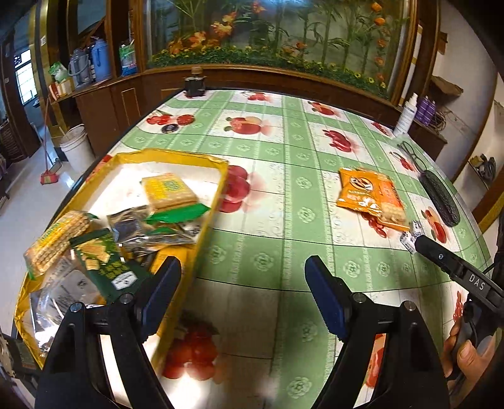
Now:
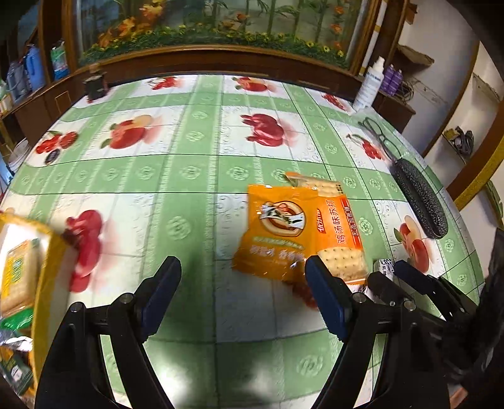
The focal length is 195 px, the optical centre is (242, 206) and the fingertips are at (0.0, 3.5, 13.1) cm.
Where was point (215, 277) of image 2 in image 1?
[329, 209]
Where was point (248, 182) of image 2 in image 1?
[337, 168]
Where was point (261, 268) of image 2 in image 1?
[353, 205]
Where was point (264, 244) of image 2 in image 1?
[354, 194]
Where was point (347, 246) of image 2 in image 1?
[395, 204]
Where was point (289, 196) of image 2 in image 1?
[362, 175]
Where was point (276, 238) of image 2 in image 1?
[360, 191]
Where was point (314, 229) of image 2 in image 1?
[377, 192]
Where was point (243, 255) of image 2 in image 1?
[343, 199]
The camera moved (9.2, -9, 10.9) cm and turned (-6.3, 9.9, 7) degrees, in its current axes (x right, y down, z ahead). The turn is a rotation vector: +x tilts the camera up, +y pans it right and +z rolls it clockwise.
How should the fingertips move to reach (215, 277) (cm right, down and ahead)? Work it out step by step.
Same point in image 1: (329, 209)
Lens distortion: small
Without the rotation = (329, 209) rotated by (6.3, -9.9, -7) degrees = (290, 180)
Parallax in y = 180 - 277 = -97 px
Pixels from centre = 180 - 206 = -26 px
Depth = (focal length * move down - pixels from centre * move ahead) / parallax = (195 * (-9) - (-26) * 10.9) / (-97) = (-1755 - (-283.4)) / (-97) = -1471.6 / (-97) = 15.2 cm
Right of the camera: about -2.2 cm
Down from the camera: about 5.9 cm
From the fingertips = (right, down, depth) - fingertips = (-2.2, 5.9, 15.2) - (0.0, 3.5, 13.1) = (-2.2, 2.4, 2.1) cm
Would the fingertips close on that exact spot? no
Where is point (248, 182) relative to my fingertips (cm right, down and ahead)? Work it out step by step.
Same point in image 1: (337, 168)
Lens distortion: too large to triangulate
Depth by eye: about 20.5 cm
Right of the camera = (x - centre x) * depth / focal length = (248 - 242) * 20.5 / 195 = 0.6 cm
Down from the camera = (y - centre y) * depth / focal length = (182 - 206) * 20.5 / 195 = -2.5 cm
From the fingertips = (right, down, depth) - fingertips = (0.6, -2.5, 20.5) - (0.0, 3.5, 13.1) = (0.6, -6.0, 7.4) cm
Would the fingertips close on that exact spot? no
